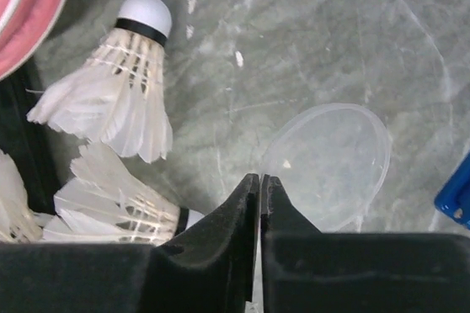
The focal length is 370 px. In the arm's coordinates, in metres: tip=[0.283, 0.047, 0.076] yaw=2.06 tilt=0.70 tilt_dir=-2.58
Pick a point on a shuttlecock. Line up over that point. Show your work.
Shuttlecock: pixel (100, 105)
Going straight down, the gripper lands at: (275, 150)
Offset right in the picture ≈ -0.074 m
Offset up in the picture ≈ 0.031 m
Picture right, in the arm's axes = (cos(yaw), sin(yaw)) = (cos(2.06), sin(2.06)) = (-0.470, 0.883)
Picture up, in the arm's axes = (-sin(yaw), cos(yaw)) = (-0.883, -0.470)
Move = offset right × picture right + offset up × picture up = -0.074 × (-0.470, 0.883) + 0.031 × (-0.883, -0.470) = (0.007, -0.080) m
Goal = tip + move = (0.283, 0.047) + (0.007, -0.080) = (0.290, -0.033) m
Distance to move = √(0.007² + (-0.080)²) = 0.080 m
Lined up to begin with (within 0.02 m)? 0.080 ≥ 0.02, so no
